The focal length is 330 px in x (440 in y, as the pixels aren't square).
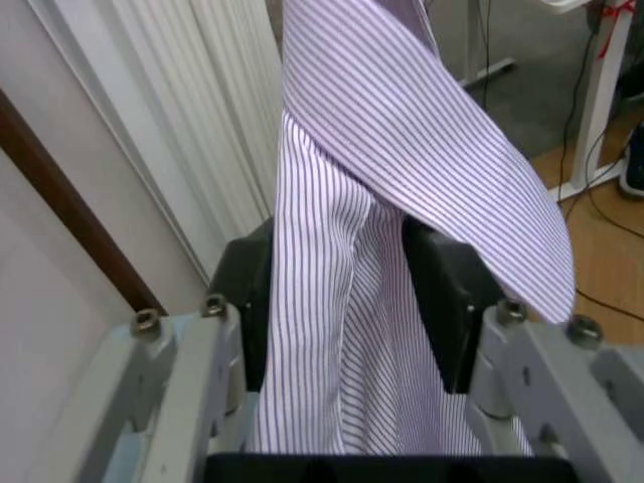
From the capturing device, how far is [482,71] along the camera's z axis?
2026 mm

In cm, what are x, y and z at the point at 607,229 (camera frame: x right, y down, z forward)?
(110.1, -3.8, 123.4)

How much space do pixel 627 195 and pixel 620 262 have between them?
267 millimetres

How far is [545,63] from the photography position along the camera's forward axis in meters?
1.884

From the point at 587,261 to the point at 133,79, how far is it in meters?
1.578

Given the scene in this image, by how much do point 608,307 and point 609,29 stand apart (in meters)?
0.675

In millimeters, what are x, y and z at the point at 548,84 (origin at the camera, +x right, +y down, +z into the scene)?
(1271, -661, 1787)

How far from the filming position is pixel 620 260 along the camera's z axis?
116.3cm

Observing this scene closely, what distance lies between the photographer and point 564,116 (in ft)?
5.331

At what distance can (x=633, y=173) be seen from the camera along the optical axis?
1.245m

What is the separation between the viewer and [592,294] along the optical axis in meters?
1.130

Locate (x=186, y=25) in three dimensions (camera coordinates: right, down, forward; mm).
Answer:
(-354, -436, 867)

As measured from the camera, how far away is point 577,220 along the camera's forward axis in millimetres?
1291

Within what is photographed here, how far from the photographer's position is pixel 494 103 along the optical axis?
184.3cm

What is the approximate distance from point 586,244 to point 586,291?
0.171 metres

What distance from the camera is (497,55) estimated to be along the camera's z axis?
6.812ft
